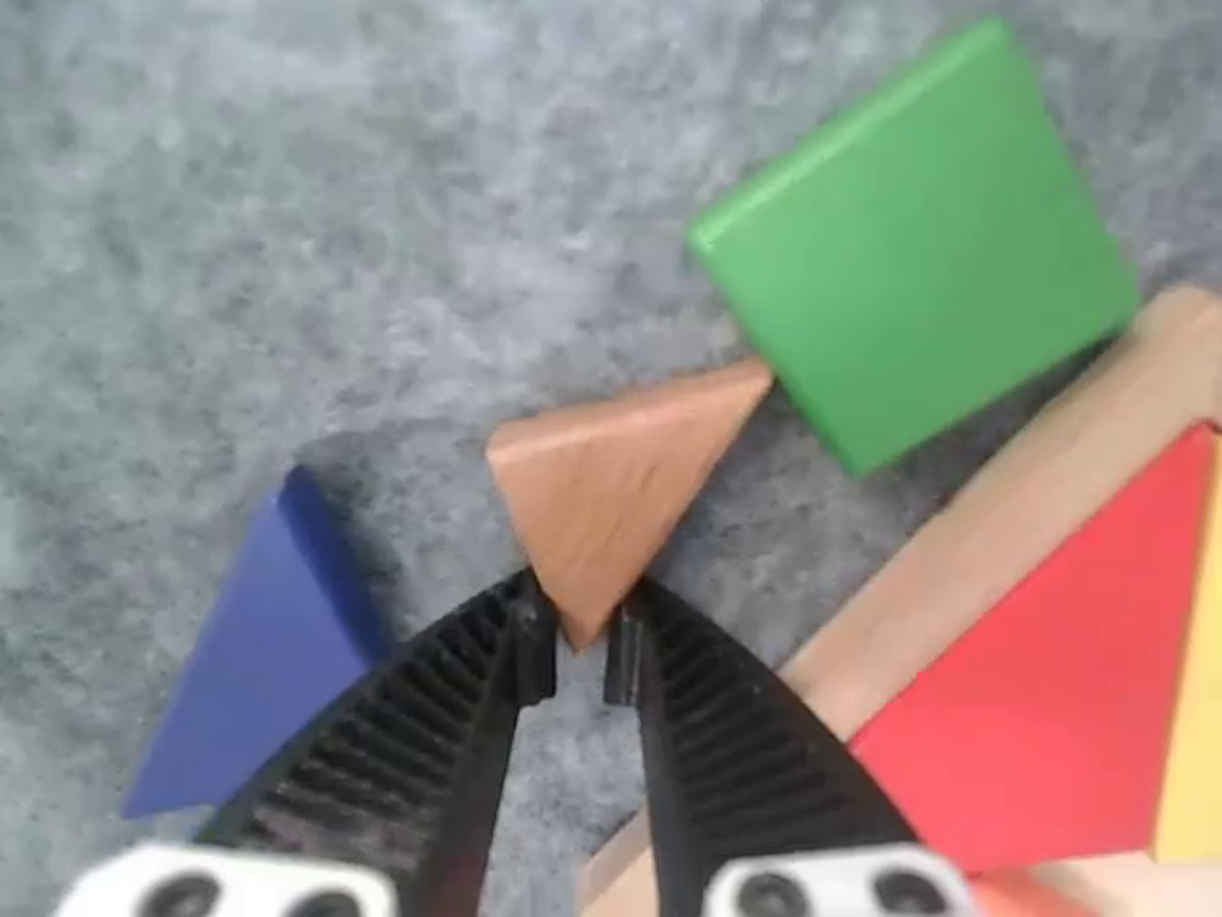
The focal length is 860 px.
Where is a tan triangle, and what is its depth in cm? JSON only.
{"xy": [596, 478], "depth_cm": 9.4}
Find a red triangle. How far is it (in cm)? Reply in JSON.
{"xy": [1020, 753], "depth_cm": 11.8}
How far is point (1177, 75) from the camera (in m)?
0.090
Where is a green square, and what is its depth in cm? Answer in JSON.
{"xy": [913, 262], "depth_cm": 8.8}
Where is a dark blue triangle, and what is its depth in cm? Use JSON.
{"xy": [294, 631], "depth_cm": 10.8}
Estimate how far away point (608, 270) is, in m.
0.098
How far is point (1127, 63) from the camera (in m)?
0.090
